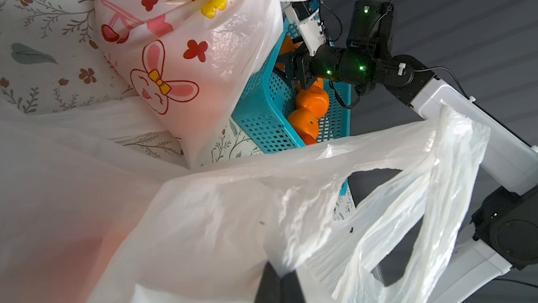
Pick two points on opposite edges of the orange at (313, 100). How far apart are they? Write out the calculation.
Physical size ~ 7.3 cm
Edge pixels: (298, 93), (328, 108)
Apparent size = sqrt((328 - 298)**2 + (108 - 93)**2) = 34 px
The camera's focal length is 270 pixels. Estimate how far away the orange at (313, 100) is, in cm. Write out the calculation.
Distance from the camera = focal length * physical size / apparent size = 270 * 7.3 / 34 = 58.0 cm
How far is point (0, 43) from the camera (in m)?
0.23
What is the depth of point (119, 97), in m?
0.30
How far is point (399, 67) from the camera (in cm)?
38.9
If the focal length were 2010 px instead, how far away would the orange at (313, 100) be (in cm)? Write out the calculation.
Distance from the camera = focal length * physical size / apparent size = 2010 * 7.3 / 34 = 431.6 cm
